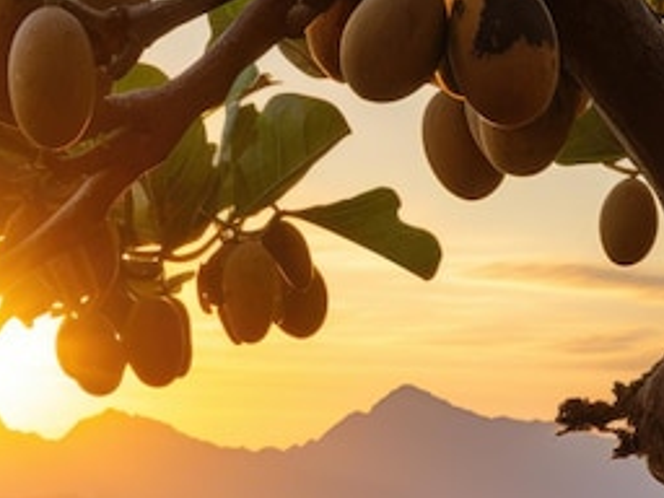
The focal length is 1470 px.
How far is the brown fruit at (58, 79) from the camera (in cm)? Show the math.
Opposite edges: (54, 4), (54, 151)
Real size ≈ 8.0 cm
Size in pixels = 151 − 4 = 147 px
Depth = focal length × real size / size in pixels = 1470 × 8.0 / 147 = 80.0 cm
